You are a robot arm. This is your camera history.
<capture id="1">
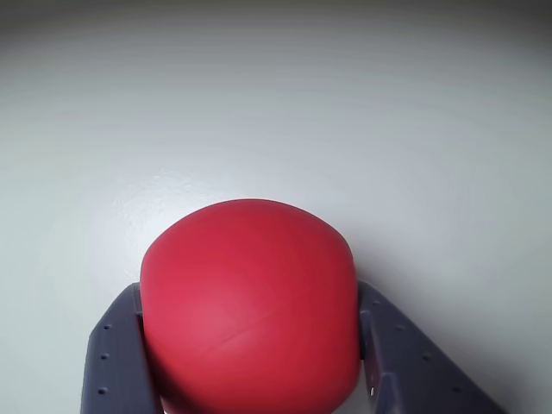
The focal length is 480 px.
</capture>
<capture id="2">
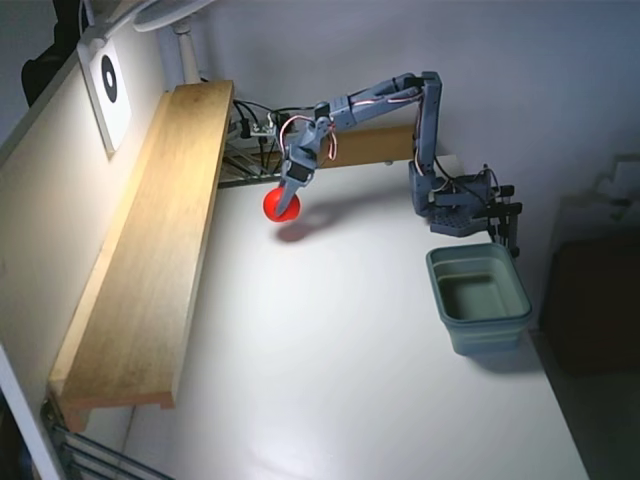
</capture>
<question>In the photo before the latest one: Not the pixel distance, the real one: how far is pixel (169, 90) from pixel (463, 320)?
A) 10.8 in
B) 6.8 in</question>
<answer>B) 6.8 in</answer>
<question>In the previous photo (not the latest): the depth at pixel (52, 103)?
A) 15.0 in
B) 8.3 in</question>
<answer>B) 8.3 in</answer>
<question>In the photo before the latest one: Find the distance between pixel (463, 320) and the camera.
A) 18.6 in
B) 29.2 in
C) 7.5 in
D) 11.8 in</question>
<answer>C) 7.5 in</answer>
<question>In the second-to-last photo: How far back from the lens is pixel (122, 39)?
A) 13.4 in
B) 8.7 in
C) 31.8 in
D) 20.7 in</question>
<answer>B) 8.7 in</answer>
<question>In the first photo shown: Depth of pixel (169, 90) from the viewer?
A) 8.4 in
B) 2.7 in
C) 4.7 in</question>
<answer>A) 8.4 in</answer>
